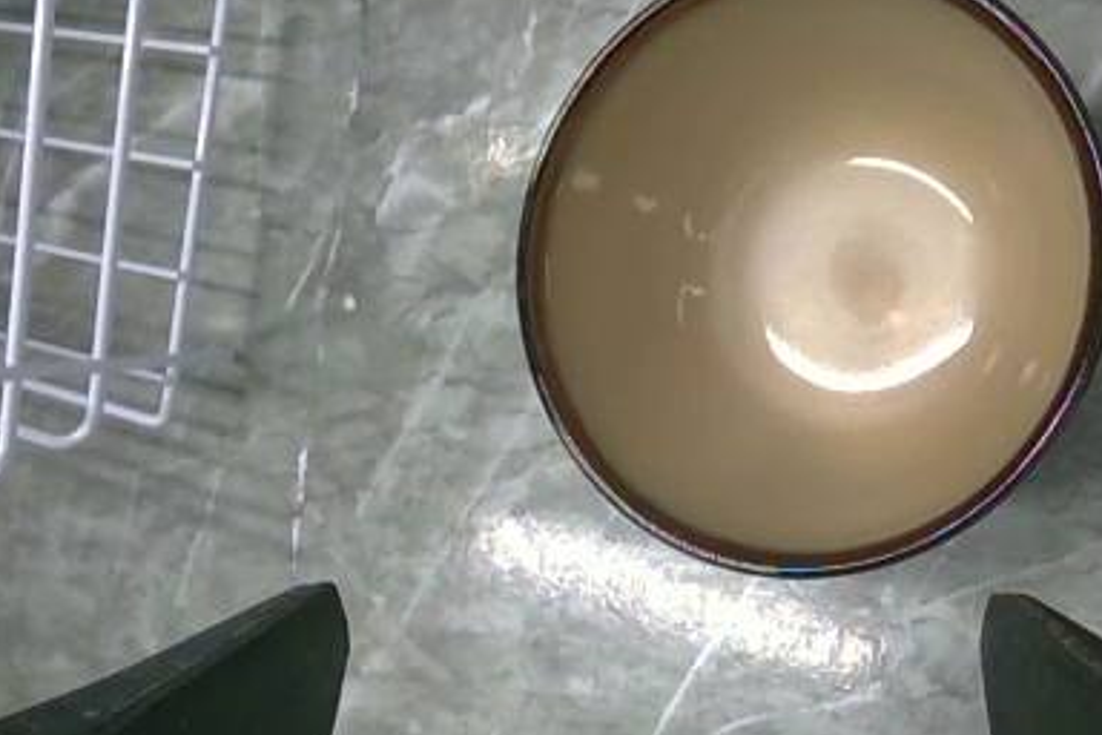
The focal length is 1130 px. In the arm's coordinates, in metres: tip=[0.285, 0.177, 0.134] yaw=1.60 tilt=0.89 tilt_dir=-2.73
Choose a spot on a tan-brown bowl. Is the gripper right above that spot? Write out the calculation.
Tan-brown bowl: at (819, 259)
Going straight down, the gripper lands at: (812, 559)
Gap right in the picture ≈ -0.015 m
Gap up in the picture ≈ 0.059 m
Picture right, in the arm's axes = (cos(yaw), sin(yaw)) = (cos(1.60), sin(1.60)) = (-0.029, 1.000)
Picture up, in the arm's axes = (-sin(yaw), cos(yaw)) = (-1.000, -0.029)
Move = gap right * picture right + gap up * picture up = -0.015 * (-0.029, 1.000) + 0.059 * (-1.000, -0.029) = (-0.059, -0.017) m
Goal = tip + move = (0.285, 0.177) + (-0.059, -0.017) = (0.226, 0.160) m
Distance to move = sqrt((-0.059)^2 + (-0.017)^2) = 0.061 m
Lined up (within 0.02 m)? 0.061 >= 0.02, so no
